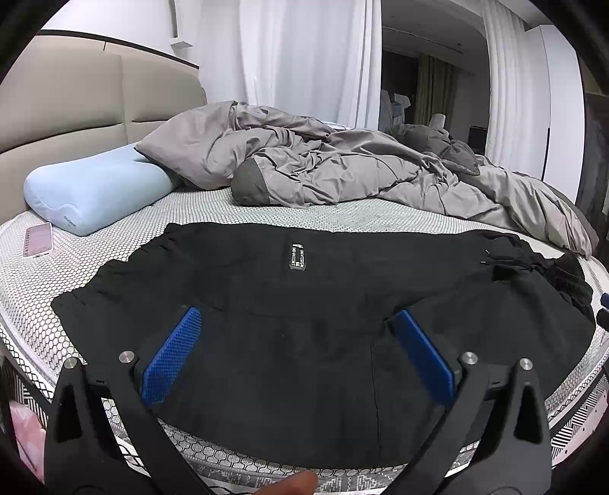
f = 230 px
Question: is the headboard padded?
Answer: Yes, the headboard is padded.

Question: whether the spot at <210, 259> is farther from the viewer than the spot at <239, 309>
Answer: Yes.

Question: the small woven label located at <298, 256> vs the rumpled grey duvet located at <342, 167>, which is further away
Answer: rumpled grey duvet

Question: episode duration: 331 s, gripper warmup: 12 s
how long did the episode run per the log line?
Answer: The episode ran for 331 s.

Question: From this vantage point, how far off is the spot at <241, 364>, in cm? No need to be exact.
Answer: 19

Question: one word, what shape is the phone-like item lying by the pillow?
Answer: rectangular

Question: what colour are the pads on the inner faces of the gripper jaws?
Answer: bright blue

